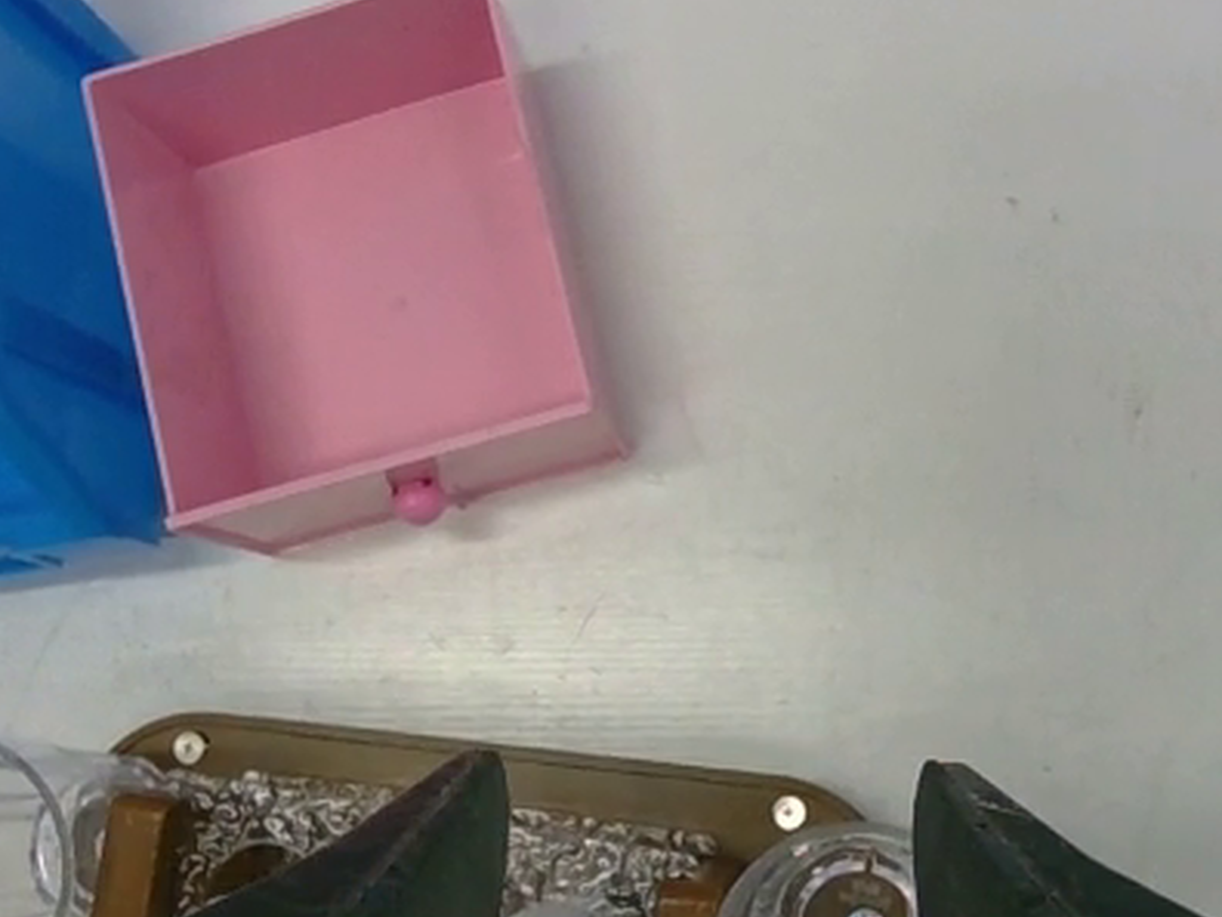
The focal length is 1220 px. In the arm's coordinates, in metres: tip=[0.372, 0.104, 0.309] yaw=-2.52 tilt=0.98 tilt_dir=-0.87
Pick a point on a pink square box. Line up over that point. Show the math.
Pink square box: at (340, 267)
Where the gripper would land: (800, 769)
Offset right in the image ≈ -0.181 m
Offset up in the image ≈ 0.194 m
Image right, in the arm's axes = (cos(yaw), sin(yaw)) = (cos(-2.52), sin(-2.52)) = (-0.813, -0.582)
Image up, in the arm's axes = (-sin(yaw), cos(yaw)) = (0.582, -0.813)
Move = offset right × image right + offset up × image up = -0.181 × (-0.813, -0.582) + 0.194 × (0.582, -0.813) = (0.260, -0.052) m
Target = tip + move = (0.372, 0.104) + (0.260, -0.052) = (0.632, 0.052) m
Length of the move = √(0.260² + (-0.052)²) = 0.265 m
Already lined up (within 0.02 m)? 0.265 ≥ 0.02, so no
